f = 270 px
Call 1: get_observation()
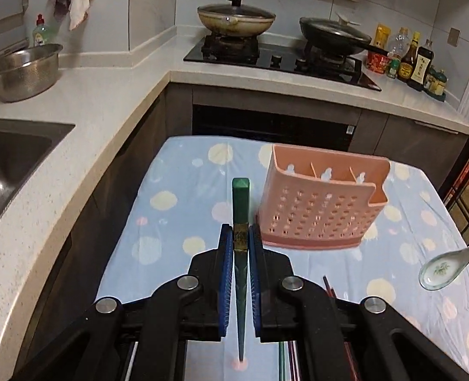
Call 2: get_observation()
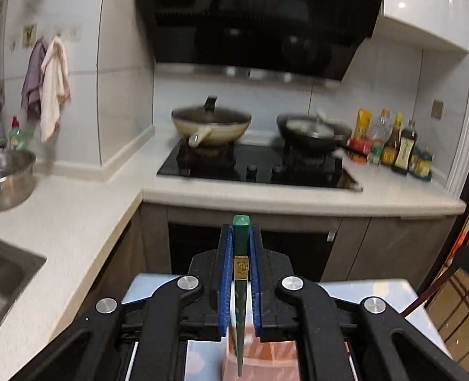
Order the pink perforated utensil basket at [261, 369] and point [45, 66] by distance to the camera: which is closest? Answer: pink perforated utensil basket at [261, 369]
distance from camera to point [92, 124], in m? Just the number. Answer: 0.718
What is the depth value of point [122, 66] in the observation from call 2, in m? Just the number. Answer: 0.809
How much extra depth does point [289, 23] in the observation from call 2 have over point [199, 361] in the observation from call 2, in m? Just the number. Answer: 0.447
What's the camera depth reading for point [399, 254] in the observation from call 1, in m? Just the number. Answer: 0.402
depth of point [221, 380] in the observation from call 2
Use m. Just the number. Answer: 0.360
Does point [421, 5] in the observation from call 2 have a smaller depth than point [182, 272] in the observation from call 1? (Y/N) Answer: N
